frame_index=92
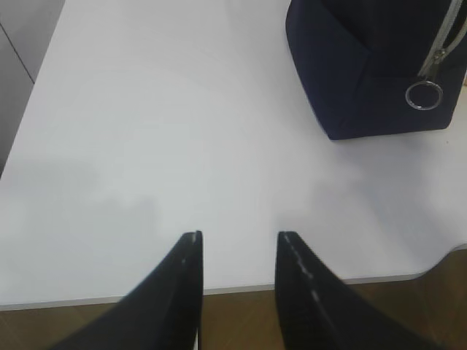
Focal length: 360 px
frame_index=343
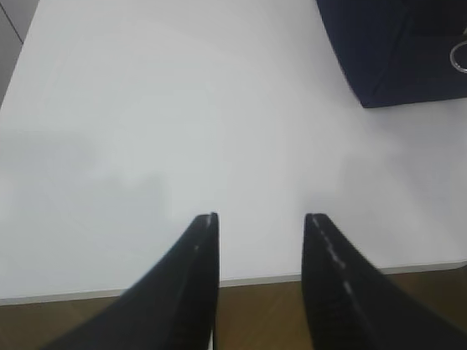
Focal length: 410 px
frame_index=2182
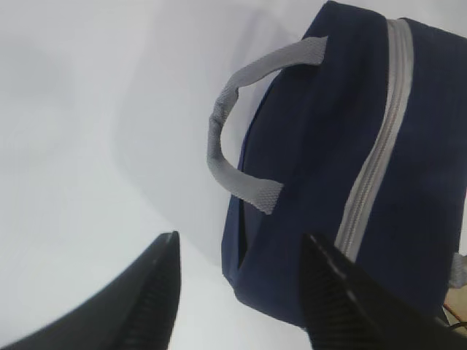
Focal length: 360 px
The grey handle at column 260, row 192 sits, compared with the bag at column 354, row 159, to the left in the photo.
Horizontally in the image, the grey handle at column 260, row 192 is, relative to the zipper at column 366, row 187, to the left.
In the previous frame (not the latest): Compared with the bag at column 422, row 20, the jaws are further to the left in the image.
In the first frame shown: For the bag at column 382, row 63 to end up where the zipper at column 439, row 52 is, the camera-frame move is 4.6 cm right, 0.7 cm up and 0.7 cm back.
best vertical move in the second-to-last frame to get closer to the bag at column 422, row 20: up
